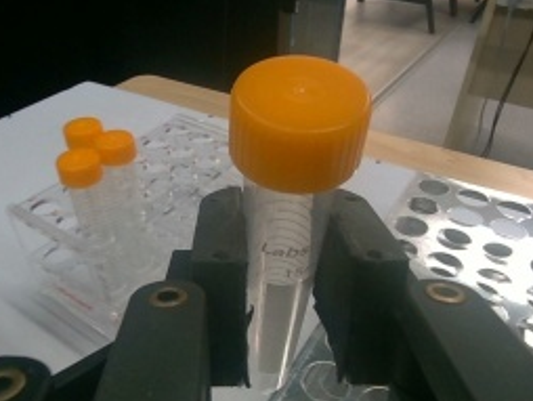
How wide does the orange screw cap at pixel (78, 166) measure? 0.020m.
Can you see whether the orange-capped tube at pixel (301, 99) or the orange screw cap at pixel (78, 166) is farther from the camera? The orange screw cap.
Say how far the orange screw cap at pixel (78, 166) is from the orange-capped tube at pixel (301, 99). 0.178m.
